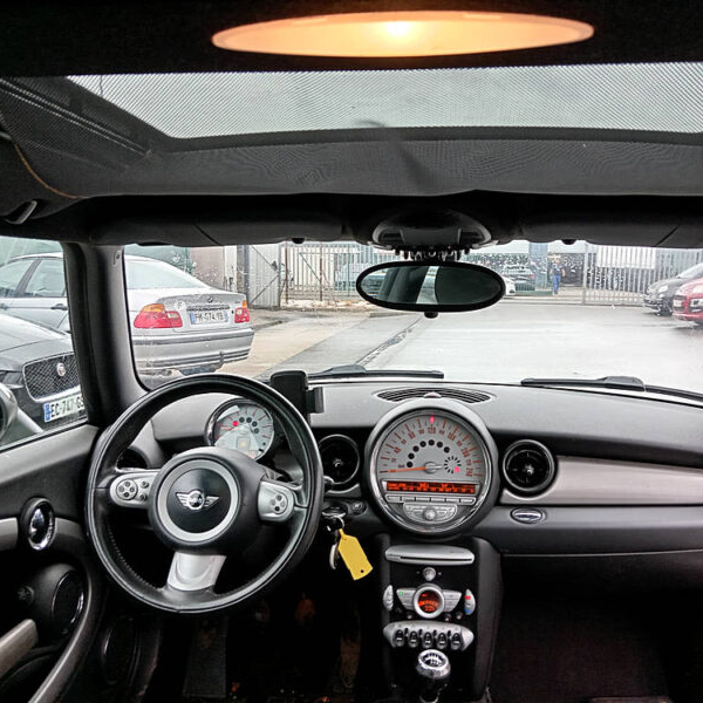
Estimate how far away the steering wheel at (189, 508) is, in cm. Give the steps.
Edges: (85, 493), (324, 493)
Physical span: about 38.2 cm
Apparent span = 324 - 85 = 239 px
Focal length: about 680 px
Depth = focal length * physical span / apparent span = 680 * 38.2 / 239 = 108.7 cm
